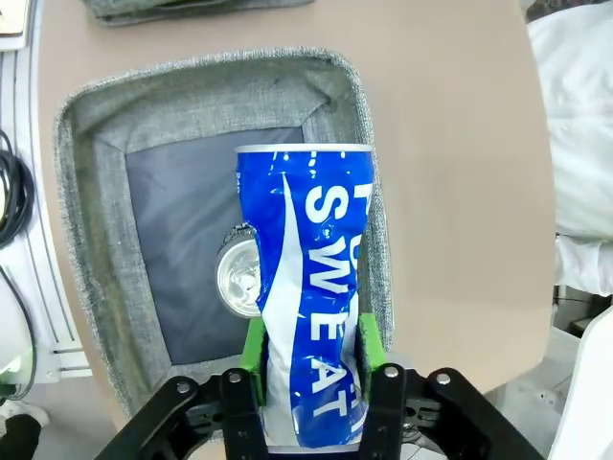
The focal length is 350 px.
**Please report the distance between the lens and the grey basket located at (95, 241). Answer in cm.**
About 24 cm.

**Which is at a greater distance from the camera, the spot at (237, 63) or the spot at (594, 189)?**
The spot at (594, 189).

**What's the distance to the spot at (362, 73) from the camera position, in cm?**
About 31 cm.

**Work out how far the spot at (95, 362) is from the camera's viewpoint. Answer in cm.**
About 30 cm.

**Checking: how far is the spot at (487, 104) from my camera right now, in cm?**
About 34 cm.

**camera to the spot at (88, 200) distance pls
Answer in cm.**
About 24 cm.

